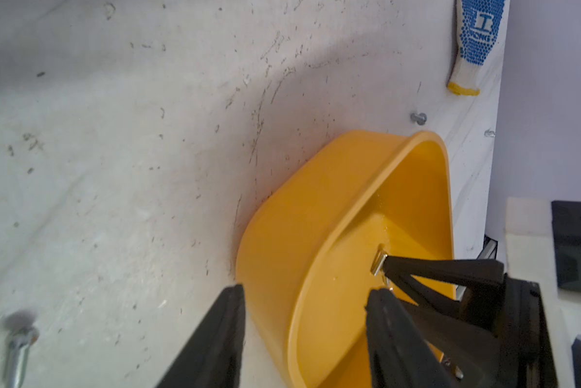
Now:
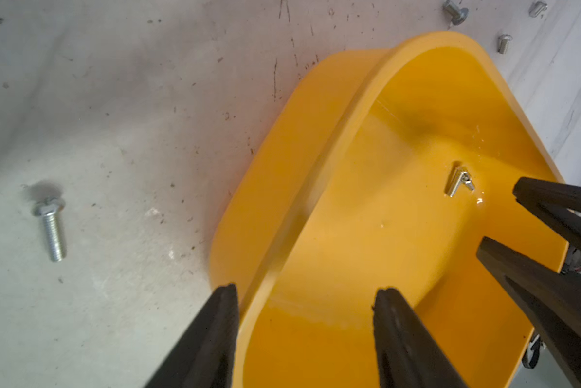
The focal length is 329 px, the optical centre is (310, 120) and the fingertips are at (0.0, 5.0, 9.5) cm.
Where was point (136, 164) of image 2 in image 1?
[108, 289]
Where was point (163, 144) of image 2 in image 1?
[136, 269]
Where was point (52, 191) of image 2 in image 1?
[25, 320]
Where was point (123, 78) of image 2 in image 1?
[117, 214]
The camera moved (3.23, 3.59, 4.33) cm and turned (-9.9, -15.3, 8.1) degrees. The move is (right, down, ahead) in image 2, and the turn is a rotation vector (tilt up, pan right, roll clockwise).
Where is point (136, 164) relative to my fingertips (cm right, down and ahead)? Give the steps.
Same point in image 1: (108, 289)
Lens distortion: small
Without the rotation = (108, 289) rotated by (9.9, 15.3, -8.1) degrees = (240, 226)
Parallax in x = 240 - 136 = 104 px
Pixels from centre = 240 - 310 = -70 px
Depth = (focal length * move right - pixels from centre * move ahead) / parallax = (329 * 3.23 - (-70) * 4.33) / 104 = (1062.67 - (-303.1)) / 104 = 1365.77 / 104 = 13.1 cm
Right of the camera ≈ -6.9 cm
Down from the camera ≈ 1.6 cm
Offset = (right, down, depth) - fingertips = (-6.9, 1.6, 13.1) - (0.0, 5.0, 9.5) = (-6.9, -3.4, 3.6) cm
Is that point where the fingertips would close? no
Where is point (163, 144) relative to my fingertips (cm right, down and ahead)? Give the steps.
Same point in image 1: (136, 269)
Lens distortion: small
Without the rotation = (136, 269) rotated by (9.9, 15.3, -8.1) degrees = (258, 209)
Parallax in x = 258 - 163 = 95 px
Pixels from centre = 258 - 310 = -52 px
Depth = (focal length * move right - pixels from centre * move ahead) / parallax = (329 * 3.23 - (-52) * 4.33) / 95 = (1062.67 - (-225.16)) / 95 = 1287.83 / 95 = 13.6 cm
Right of the camera = (x - centre x) * depth / focal length = (163 - 310) * 13.6 / 329 = -6.1 cm
Down from the camera = (y - centre y) * depth / focal length = (144 - 120) * 13.6 / 329 = 1.0 cm
Offset = (right, down, depth) - fingertips = (-6.1, 1.0, 13.6) - (0.0, 5.0, 9.5) = (-6.1, -4.0, 4.1) cm
Is that point where the fingertips would close? no
